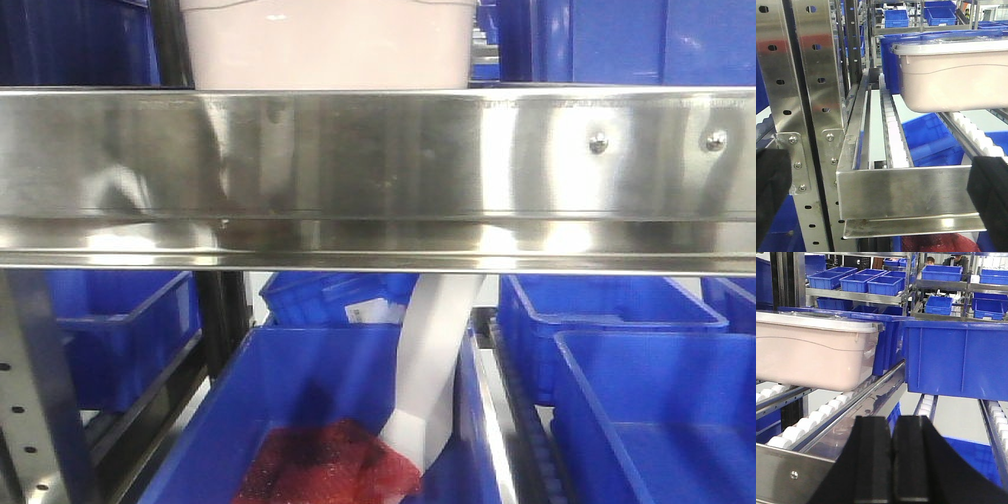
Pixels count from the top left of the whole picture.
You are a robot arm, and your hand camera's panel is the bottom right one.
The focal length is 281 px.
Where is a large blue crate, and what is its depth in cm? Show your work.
Location: (986, 359)
Edges: (984, 399), (986, 324)
Span in pixels = √((986 − 984)² + (399 − 324)²) = 75 px
Actual span ≈ 16.8 cm
Depth = focal length × actual span ÷ span in pixels = 281 × 16.8 ÷ 75 = 62.9 cm
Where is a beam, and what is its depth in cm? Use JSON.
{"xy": [758, 470], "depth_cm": 31.1}
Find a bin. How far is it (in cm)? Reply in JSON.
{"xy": [803, 347], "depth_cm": 57.1}
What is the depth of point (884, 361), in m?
0.757
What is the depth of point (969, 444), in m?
1.096
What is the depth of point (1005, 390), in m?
0.615
